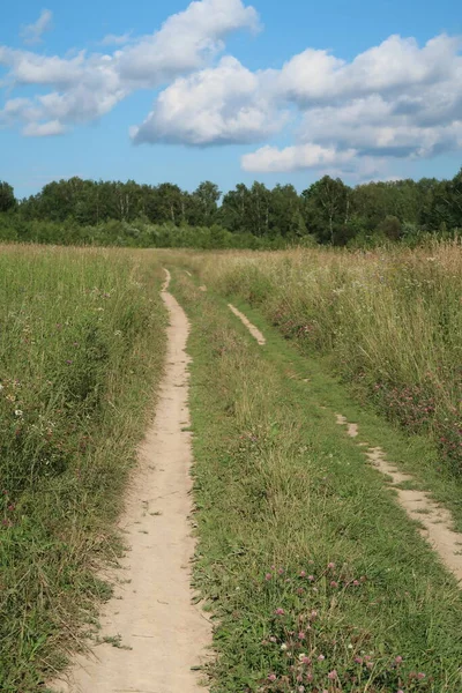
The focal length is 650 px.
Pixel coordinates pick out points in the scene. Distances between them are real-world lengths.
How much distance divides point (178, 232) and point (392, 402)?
2575 inches

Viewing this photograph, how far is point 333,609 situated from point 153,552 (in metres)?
1.83

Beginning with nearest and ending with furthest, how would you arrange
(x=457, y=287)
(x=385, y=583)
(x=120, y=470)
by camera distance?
(x=385, y=583) → (x=120, y=470) → (x=457, y=287)

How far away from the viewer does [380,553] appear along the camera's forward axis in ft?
16.0

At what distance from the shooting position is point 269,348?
14281mm

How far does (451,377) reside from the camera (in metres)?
8.38

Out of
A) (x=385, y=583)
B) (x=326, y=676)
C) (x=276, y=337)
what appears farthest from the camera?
(x=276, y=337)

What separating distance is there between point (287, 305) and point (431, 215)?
1104 inches

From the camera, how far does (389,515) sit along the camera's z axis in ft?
18.9

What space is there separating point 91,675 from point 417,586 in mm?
2173

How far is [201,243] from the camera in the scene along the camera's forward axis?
6044 cm

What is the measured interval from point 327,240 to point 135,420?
51687mm

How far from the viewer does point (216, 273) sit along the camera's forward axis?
28812mm

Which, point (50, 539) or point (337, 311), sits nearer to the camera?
point (50, 539)

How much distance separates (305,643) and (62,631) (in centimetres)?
146

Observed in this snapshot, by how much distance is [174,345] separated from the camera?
1449 cm

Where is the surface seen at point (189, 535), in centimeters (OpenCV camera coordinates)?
(-34, 159, 546)

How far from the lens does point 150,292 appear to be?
21.8 m

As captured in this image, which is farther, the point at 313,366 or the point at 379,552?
the point at 313,366

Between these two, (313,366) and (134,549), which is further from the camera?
(313,366)

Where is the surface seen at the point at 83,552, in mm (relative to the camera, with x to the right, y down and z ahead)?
(-1073, 1502, 4742)

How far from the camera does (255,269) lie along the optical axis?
76.9ft

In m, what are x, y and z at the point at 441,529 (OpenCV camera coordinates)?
(1.80, 1.57, 5.57)
